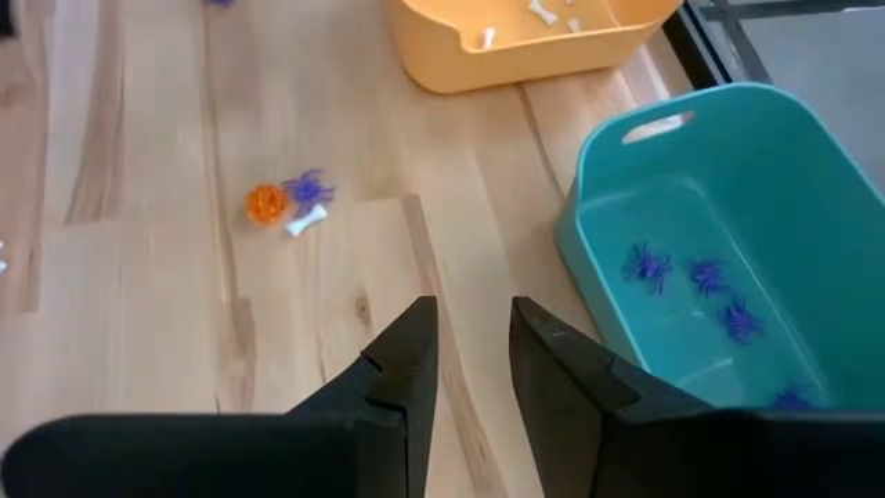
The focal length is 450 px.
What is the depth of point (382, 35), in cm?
33.1
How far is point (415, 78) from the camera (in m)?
0.310
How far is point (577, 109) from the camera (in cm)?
32.4
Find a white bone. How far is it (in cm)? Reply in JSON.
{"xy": [296, 227], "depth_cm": 26.9}
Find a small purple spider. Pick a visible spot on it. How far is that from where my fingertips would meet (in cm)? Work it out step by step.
Where the fingertips would meet: pixel (481, 322), depth ≈ 10.9 cm
Small purple spider: pixel (741, 324), depth ≈ 27.2 cm
Ahead = object depth - fingertip depth = 27.2 - 10.9 = 16.3 cm
Right of the fingertips ≈ 17.5 cm
Down from the fingertips ≈ 3.0 cm
Total distance = √(ahead² + right² + down²) = √(16.3² + 17.5² + 3.0²) = 24.1 cm
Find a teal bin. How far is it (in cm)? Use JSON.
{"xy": [739, 191], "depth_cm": 28.5}
